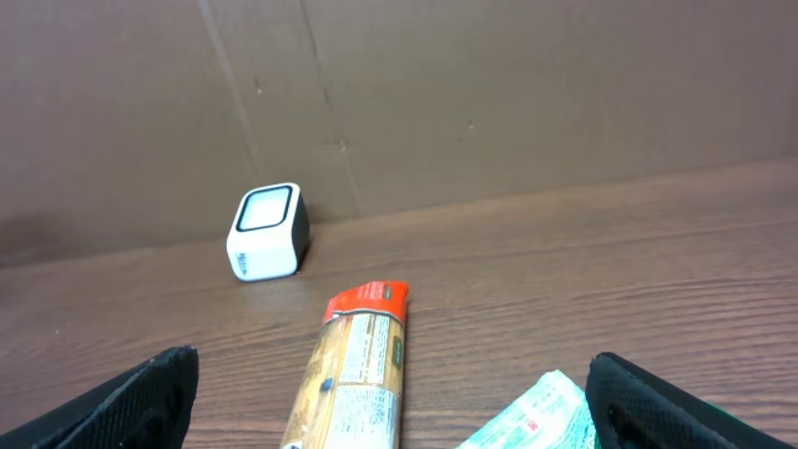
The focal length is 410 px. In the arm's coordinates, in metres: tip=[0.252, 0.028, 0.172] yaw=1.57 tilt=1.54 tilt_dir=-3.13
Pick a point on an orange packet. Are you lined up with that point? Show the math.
Orange packet: pixel (355, 373)
Spot straight below the gripper: below the picture
Offset right in the picture ≈ -0.062 m
Offset up in the picture ≈ 0.149 m
Picture right, in the arm's axes = (cos(yaw), sin(yaw)) = (cos(1.57), sin(1.57)) = (0.001, 1.000)
Picture up, in the arm's axes = (-sin(yaw), cos(yaw)) = (-1.000, 0.001)
Move = offset right · picture right + offset up · picture up = -0.062 · (0.001, 1.000) + 0.149 · (-1.000, 0.001) = (-0.149, -0.062) m
Target = tip + move = (0.252, 0.028) + (-0.149, -0.062) = (0.103, -0.034) m
Distance to move = √((-0.149)² + (-0.062)²) = 0.161 m
Lined up (within 0.02 m)? 0.161 ≥ 0.02, so no
